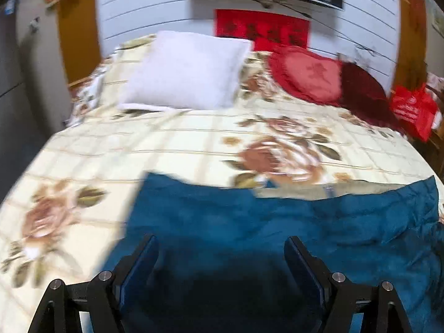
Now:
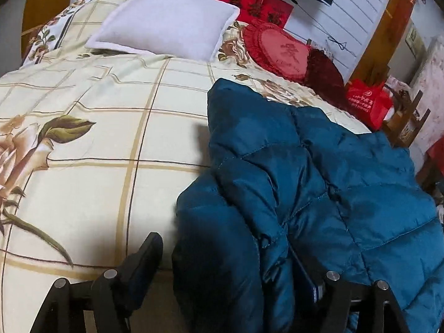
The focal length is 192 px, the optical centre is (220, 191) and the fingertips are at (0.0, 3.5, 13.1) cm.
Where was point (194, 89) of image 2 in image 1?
[191, 152]
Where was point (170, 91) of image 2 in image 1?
[170, 158]
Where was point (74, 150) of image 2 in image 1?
[94, 212]
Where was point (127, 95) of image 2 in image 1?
[136, 165]
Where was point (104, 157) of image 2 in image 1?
[109, 218]
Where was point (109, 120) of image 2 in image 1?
[118, 190]
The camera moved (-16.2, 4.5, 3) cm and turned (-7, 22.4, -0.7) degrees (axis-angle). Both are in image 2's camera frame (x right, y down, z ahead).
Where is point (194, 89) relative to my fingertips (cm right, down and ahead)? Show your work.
Match in image 1: (191, 152)
Lens distortion: significant, but it mostly cancels in the depth
With the camera's turn undone = (191, 152) rotated by (7, -22.4, 0.7) degrees = (102, 117)
Shift in x = 102 − 194 = -92 px
Pixels from centre = 102 − 220 = -118 px
Depth = (focal length × move right − pixels from centre × move ahead) ÷ shift = (192 × (-16.2) − (-118) × 3) ÷ (-92) = (-3110.4 − (-354)) ÷ (-92) = -2756.4 ÷ (-92) = 30.0 cm
Right of the camera ≈ -4.6 cm
Down from the camera ≈ -18.0 cm
From the fingertips = (right, down, depth) − fingertips = (-4.6, -18.0, 30.0) − (0.0, 3.5, 13.1) = (-4.6, -21.5, 16.9) cm
Between the fingers? no
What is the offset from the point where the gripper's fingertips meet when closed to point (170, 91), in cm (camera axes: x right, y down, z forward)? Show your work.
Match in image 1: (170, 158)
Lens distortion: significant, but it mostly cancels in the depth
With the camera's turn undone = (170, 158) rotated by (7, -22.4, 0.7) degrees = (72, 122)
Shift in x = 72 − 170 = -98 px
Pixels from centre = 72 − 220 = -148 px
Depth = (focal length × move right − pixels from centre × move ahead) ÷ shift = (192 × (-16.2) − (-148) × 3) ÷ (-98) = (-3110.4 − (-444)) ÷ (-98) = -2666.4 ÷ (-98) = 27.2 cm
Right of the camera ≈ -8.2 cm
Down from the camera ≈ -16.3 cm
From the fingertips = (right, down, depth) − fingertips = (-8.2, -16.3, 27.2) − (0.0, 3.5, 13.1) = (-8.2, -19.8, 14.1) cm
Between the fingers? no
